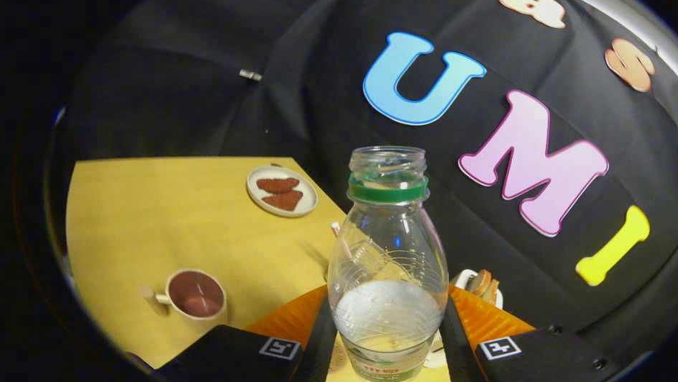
Query: Kindly provide the distance between the bottle at column 388, row 262 and the spot at column 344, row 260. (Unit: millimetres) Just the number.
Result: 19
Query: What's the depth to the bottle at column 388, row 262? (Unit: millimetres) Just the number.
Result: 87
Query: I'd like the distance from the camera to the spot at column 329, row 137. (Unit: millimetres) Just the number.
Result: 813
Query: What is the Euclidean distance between the spot at column 518, row 198 and the spot at column 505, row 267? (Unit: millimetres) Just the number.
Result: 220
Query: Let me check the distance from the spot at column 386, row 152 to the spot at column 347, row 18. (Unit: millimetres) Just the number.
Result: 1032
